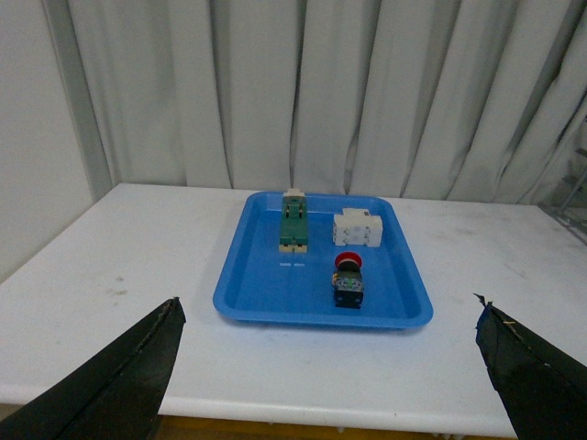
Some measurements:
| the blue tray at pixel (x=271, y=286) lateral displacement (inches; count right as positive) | -1.5 |
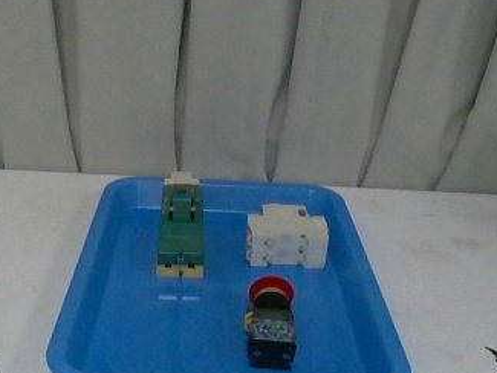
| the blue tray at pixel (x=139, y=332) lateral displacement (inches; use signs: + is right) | -1.8 |
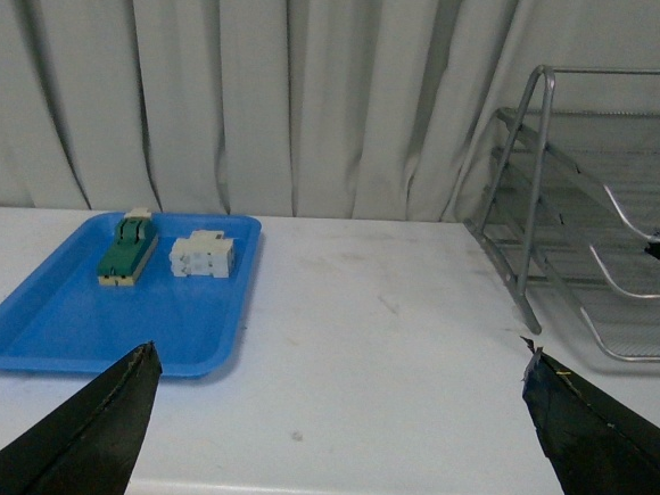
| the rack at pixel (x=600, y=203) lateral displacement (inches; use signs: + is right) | 10.4 |
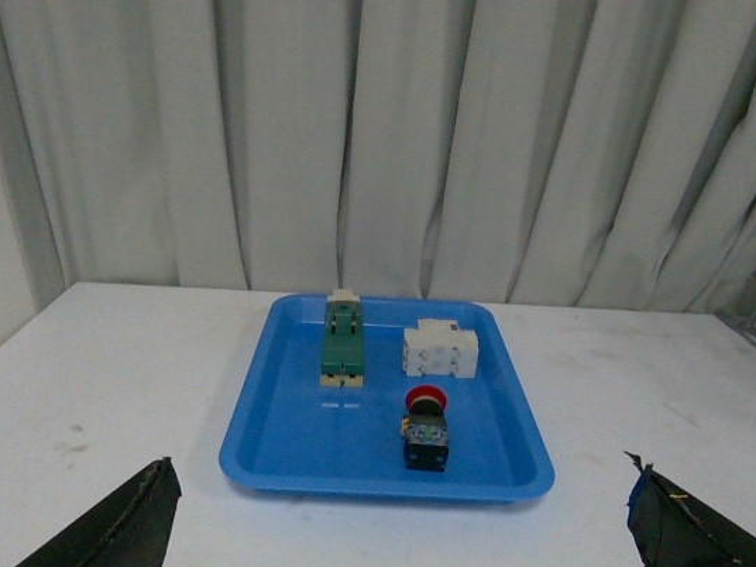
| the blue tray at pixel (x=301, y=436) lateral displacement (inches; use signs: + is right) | -1.9 |
